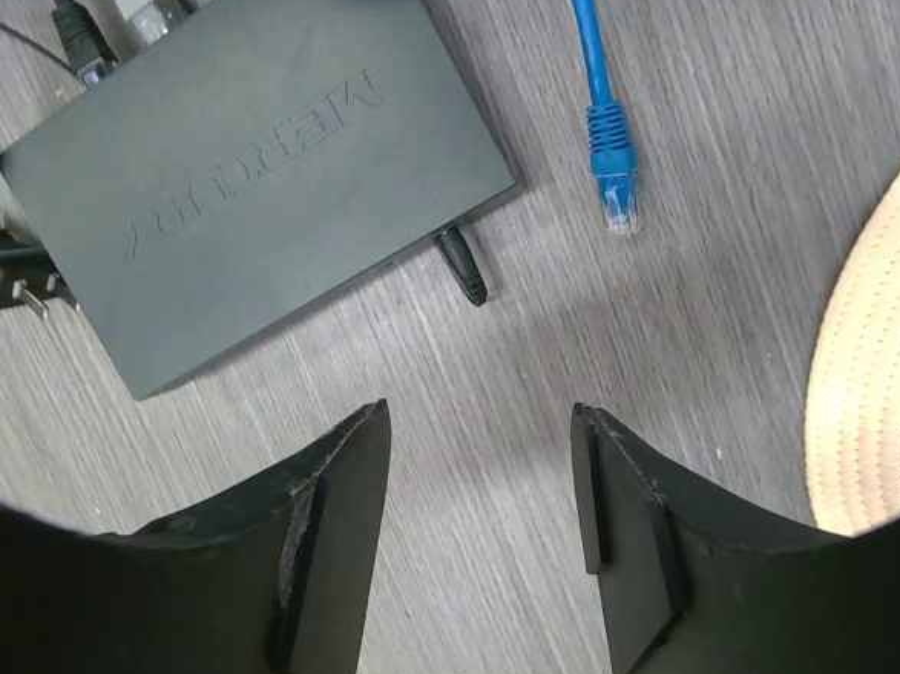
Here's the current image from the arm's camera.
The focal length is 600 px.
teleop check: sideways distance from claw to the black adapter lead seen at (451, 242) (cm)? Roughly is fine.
Just about 1 cm to the left.

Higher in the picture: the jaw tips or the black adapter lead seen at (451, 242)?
In the picture, the black adapter lead seen at (451, 242) appears higher than the jaw tips.

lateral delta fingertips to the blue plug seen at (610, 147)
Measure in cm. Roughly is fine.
4 cm to the right, roughly.

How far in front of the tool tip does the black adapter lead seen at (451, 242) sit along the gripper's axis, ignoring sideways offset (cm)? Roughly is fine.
Approximately 7 cm.

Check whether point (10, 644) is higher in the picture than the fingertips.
No.

